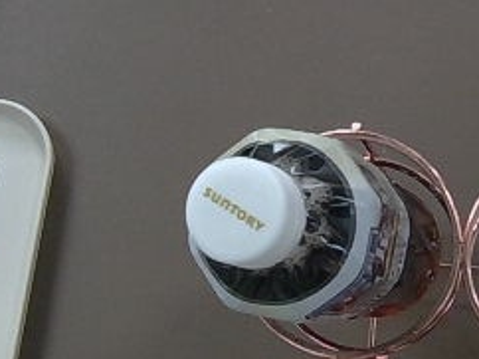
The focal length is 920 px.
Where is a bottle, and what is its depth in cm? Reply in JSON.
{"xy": [303, 235], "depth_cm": 28.5}
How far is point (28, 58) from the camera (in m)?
0.53
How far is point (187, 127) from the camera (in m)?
0.52
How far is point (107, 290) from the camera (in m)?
0.50
